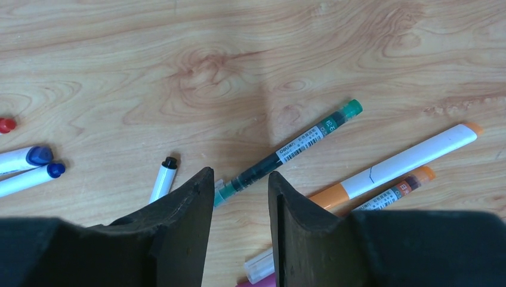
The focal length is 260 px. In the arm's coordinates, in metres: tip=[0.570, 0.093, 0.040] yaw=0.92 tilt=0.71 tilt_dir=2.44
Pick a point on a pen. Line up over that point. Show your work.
Pen: at (21, 159)
Where the gripper would land: (240, 165)
Gap right in the picture ≈ -0.129 m
Gap up in the picture ≈ 0.007 m
Picture right, in the arm's axes = (cos(yaw), sin(yaw)) = (cos(0.92), sin(0.92)) = (0.606, 0.796)
Picture up, in the arm's axes = (-sin(yaw), cos(yaw)) = (-0.796, 0.606)
Move = gap right × picture right + gap up × picture up = -0.129 × (0.606, 0.796) + 0.007 × (-0.796, 0.606) = (-0.084, -0.098) m
Goal = tip + move = (0.570, 0.093) + (-0.084, -0.098) = (0.486, -0.005) m
Length of the move = √((-0.084)² + (-0.098)²) = 0.129 m
Already lined up (within 0.02 m)? 0.129 ≥ 0.02, so no
